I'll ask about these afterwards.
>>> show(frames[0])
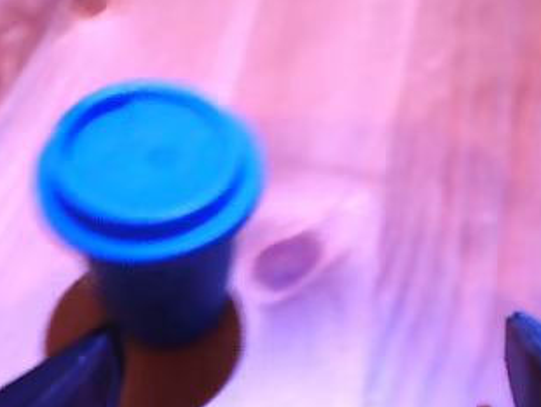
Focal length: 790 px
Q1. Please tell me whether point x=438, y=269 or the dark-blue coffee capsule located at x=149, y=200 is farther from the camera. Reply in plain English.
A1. Between point x=438, y=269 and the dark-blue coffee capsule located at x=149, y=200, the one lying at greater depth is point x=438, y=269.

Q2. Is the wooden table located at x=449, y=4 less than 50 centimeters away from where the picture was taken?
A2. Yep

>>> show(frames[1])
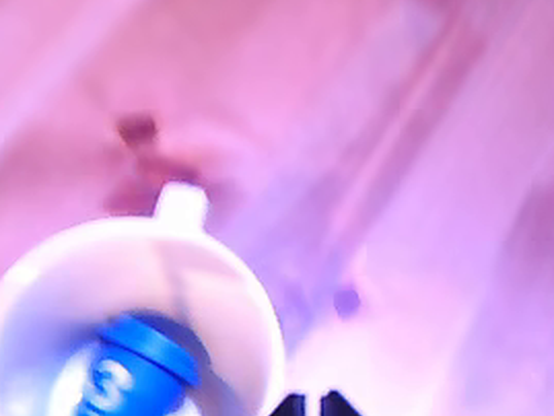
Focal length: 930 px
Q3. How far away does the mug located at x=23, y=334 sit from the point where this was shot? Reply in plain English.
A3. Seen from the camera, the mug located at x=23, y=334 lies at a depth of 27.1 centimeters.

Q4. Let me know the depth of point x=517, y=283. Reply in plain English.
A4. Relative to the camera, point x=517, y=283 sits at a depth of 37.2 centimeters.

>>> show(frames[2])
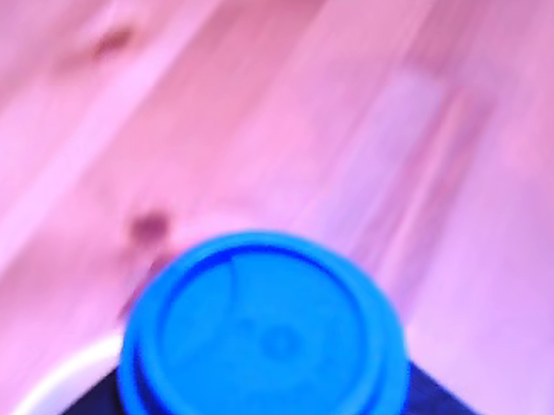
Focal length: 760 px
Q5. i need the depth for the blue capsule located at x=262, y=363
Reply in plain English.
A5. Measured from the camera, the blue capsule located at x=262, y=363 is 9.2 centimeters away.

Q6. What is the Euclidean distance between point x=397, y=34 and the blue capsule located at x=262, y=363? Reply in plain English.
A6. From point x=397, y=34 to the blue capsule located at x=262, y=363 it is 28.1 centimeters.

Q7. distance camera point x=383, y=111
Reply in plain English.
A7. From the viewpoint of this photo, point x=383, y=111 is 32.1 centimeters away.

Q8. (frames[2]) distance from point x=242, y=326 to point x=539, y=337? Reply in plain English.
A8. Point x=242, y=326 and point x=539, y=337 are 20.2 centimeters apart.

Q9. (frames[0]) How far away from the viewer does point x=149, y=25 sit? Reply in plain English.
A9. Point x=149, y=25 sits 21.0 centimeters from the camera.

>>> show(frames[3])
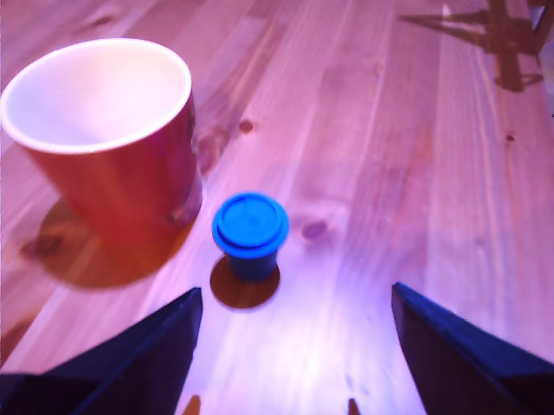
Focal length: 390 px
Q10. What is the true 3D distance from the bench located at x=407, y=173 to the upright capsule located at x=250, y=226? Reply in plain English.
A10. In the real scene, the bench located at x=407, y=173 and the upright capsule located at x=250, y=226 are separated by 13.3 centimeters, point to point.

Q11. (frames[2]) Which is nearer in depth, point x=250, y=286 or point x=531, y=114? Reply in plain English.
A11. In the comparison between point x=250, y=286 and point x=531, y=114, the closer to the camera is point x=250, y=286.

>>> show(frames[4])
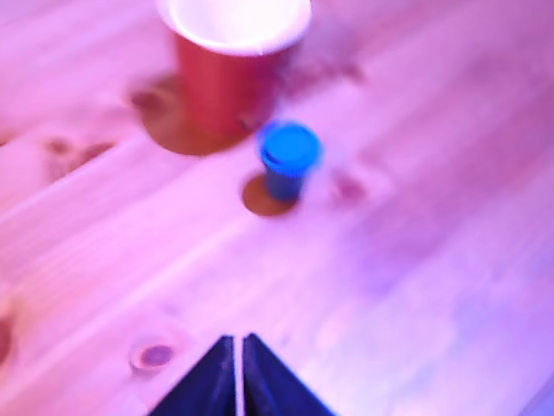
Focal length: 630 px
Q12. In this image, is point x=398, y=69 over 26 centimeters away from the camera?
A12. Yep

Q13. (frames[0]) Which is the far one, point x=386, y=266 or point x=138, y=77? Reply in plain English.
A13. Comparing how far point x=386, y=266 and point x=138, y=77 are from the camera, the farther is point x=138, y=77.

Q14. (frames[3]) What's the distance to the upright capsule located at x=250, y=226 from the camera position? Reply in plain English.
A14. Looking through the camera, the upright capsule located at x=250, y=226 is about 17.8 centimeters away.

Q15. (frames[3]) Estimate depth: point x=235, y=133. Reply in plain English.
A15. From the lens, point x=235, y=133 is about 28.1 centimeters away.

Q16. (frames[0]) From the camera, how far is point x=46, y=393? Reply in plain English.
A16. The depth of point x=46, y=393 is 10.3 centimeters.

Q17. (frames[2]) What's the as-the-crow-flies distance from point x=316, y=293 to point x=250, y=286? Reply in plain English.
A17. The distance separating point x=316, y=293 and point x=250, y=286 is roughly 0.8 centimeters.

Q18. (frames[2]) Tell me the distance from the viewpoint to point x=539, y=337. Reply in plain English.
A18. Looking through the camera, point x=539, y=337 is about 27.1 centimeters away.

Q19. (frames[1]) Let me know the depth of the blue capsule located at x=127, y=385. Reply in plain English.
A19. The z-distance from the camera to the blue capsule located at x=127, y=385 is 28.4 centimeters.

